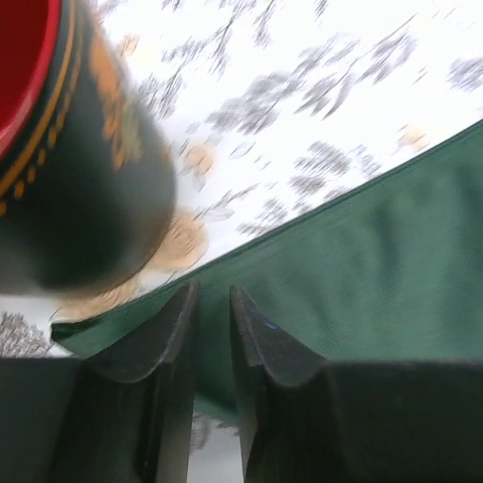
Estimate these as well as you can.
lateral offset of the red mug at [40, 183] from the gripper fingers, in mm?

Left: 38 millimetres.

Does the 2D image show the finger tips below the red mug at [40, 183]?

Yes.

